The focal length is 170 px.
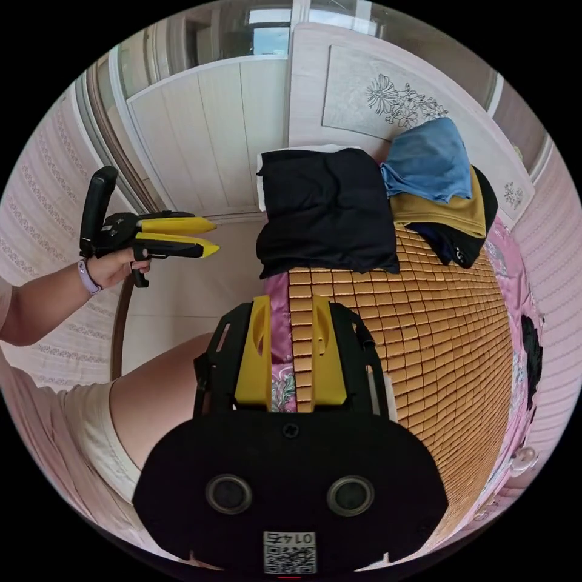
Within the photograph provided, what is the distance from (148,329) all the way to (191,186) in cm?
80.7

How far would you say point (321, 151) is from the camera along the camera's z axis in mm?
322

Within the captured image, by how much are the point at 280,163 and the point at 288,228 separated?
193mm

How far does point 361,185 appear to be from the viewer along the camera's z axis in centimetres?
31.3

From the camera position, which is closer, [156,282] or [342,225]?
[342,225]

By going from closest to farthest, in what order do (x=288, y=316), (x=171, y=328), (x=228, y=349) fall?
(x=228, y=349), (x=288, y=316), (x=171, y=328)

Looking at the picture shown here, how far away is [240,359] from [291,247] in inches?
10.02

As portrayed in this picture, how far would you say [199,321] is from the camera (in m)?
0.741

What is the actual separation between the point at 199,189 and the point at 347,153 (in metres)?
0.814

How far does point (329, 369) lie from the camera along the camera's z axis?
0.224 ft

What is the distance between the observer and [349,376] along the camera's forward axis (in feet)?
0.212

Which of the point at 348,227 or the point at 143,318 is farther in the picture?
the point at 143,318

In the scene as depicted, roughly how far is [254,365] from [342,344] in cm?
4.2

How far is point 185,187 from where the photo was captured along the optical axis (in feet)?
2.353

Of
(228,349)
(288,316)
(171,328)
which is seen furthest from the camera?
(171,328)

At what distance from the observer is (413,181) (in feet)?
0.961

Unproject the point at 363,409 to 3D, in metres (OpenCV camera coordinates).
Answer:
(0.027, 0.043, 0.053)

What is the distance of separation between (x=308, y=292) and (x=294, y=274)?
0.042m

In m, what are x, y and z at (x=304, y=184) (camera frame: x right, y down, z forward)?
(0.026, -0.241, 0.321)

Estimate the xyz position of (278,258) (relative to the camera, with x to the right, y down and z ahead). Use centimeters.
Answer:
(-2.5, -6.8, 30.1)

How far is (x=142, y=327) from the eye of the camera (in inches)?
27.68

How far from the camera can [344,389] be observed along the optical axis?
6.1cm

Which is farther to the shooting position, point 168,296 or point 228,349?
point 168,296
